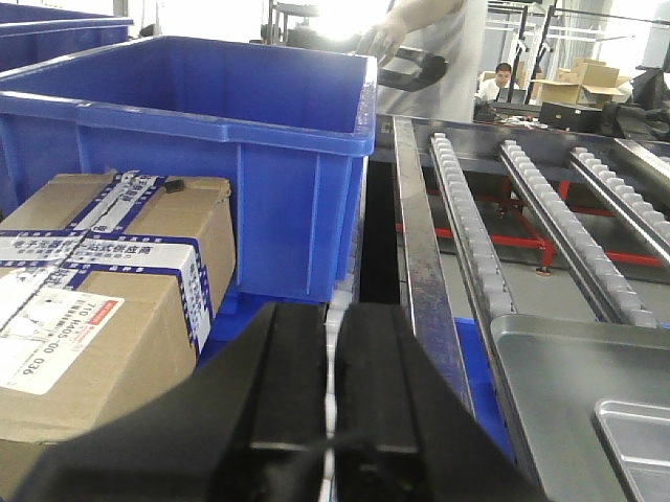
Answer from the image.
What's the straight distance from the taped cardboard box seen at (x=95, y=303) over to the spot at (x=578, y=474)?
a. 6.4 in
b. 12.5 in
=> b
Estimate how far from the lens the blue box seen at (x=210, y=137) is.
a. 14.9 in
b. 23.7 in
=> a
I want to know how far the spot at (x=589, y=392) is from the blue box seen at (x=210, y=137).
a. 13.8 in
b. 38.7 in
c. 23.1 in
d. 8.3 in
=> a
What's the z-distance of the taped cardboard box seen at (x=95, y=303) from the camera?
a. 10.2 in
b. 20.4 in
=> a
distance camera the spot at (x=296, y=456)
a. 2.0 in
b. 2.9 in
c. 1.4 in
=> b
